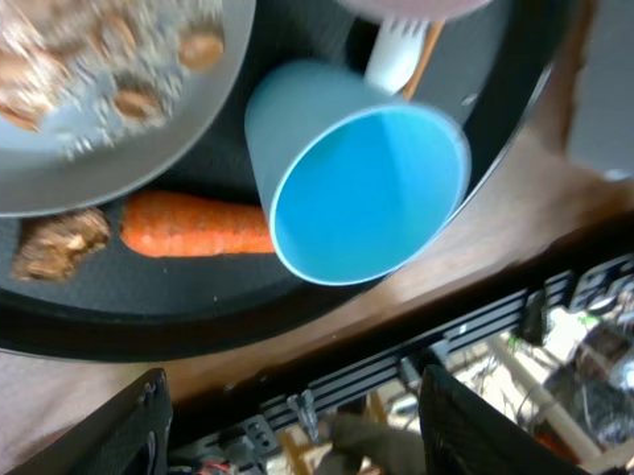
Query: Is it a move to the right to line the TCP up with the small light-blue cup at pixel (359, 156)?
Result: Yes
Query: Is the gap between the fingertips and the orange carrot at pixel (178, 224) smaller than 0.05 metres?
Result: No
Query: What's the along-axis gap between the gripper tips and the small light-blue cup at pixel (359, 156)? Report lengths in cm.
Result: 12.2 centimetres
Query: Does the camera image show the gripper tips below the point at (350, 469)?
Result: No
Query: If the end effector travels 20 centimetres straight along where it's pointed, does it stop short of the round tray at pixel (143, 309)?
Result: No
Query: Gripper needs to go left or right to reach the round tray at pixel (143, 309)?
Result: Left
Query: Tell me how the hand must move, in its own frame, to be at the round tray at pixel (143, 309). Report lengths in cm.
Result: Left: 9.5 centimetres, down: 8.4 centimetres, forward: 14.8 centimetres
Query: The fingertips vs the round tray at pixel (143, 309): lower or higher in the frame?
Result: Lower
